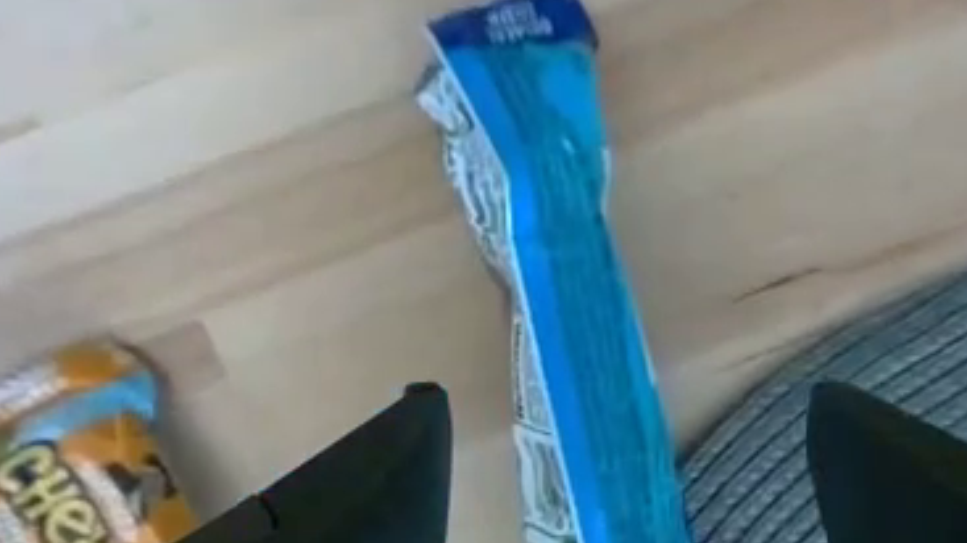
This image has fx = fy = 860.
Scanning the camera image from right to left, does the gold bar near (64,459) show up earlier than the gripper?
no

If the arm carries something sideways from the blue bar near (573,459) to the gold bar near (64,459), which direction does it move across the picture, left or right?
left

